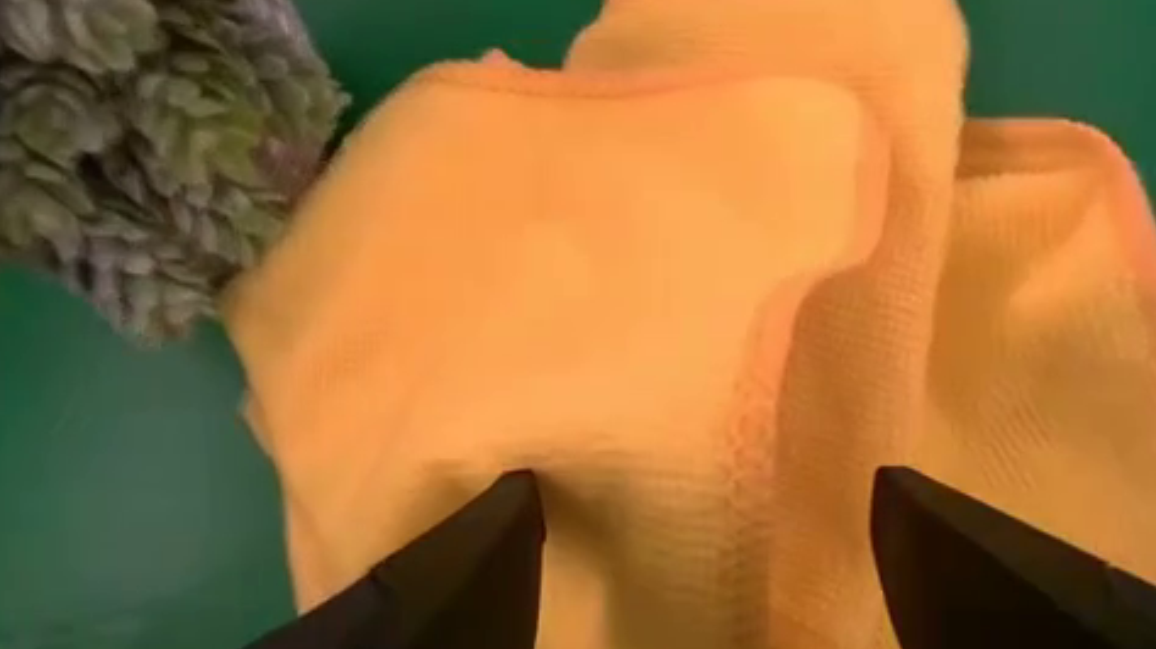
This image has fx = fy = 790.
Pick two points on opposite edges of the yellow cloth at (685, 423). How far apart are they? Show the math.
Physical span ≈ 17.4 cm
Edges: (299, 587), (1153, 225)
Span in pixels = √((1153 − 299)² + (587 − 225)²) = 928 px
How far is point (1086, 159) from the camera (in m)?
0.140
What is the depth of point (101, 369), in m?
0.222
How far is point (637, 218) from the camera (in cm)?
14.3
